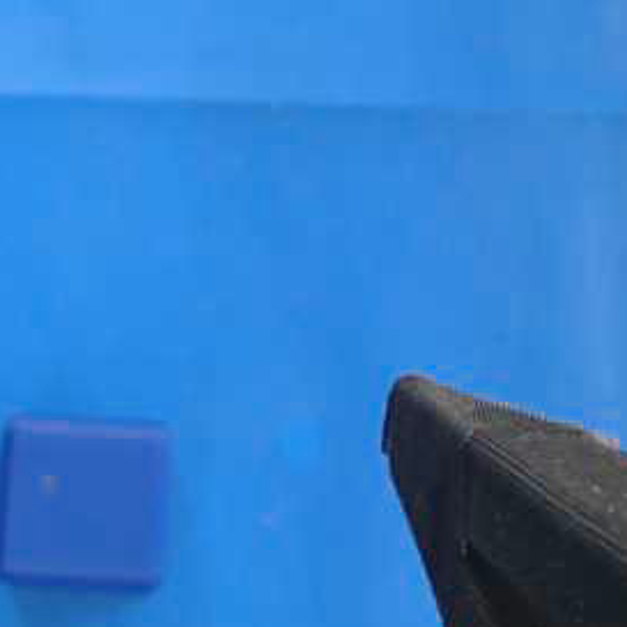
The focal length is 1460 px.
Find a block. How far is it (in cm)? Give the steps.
Pixel: (86, 499)
Opposite edges: (79, 586), (87, 419)
Size in the image = sqrt((87 - 79)^2 + (586 - 419)^2) = 167 px
True size: about 3.9 cm
Distance = focal length * true size / size in the image = 1460 * 3.9 / 167 = 34.1 cm
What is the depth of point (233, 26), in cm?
40.1
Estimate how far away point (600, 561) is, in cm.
10.5
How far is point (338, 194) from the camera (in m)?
0.39
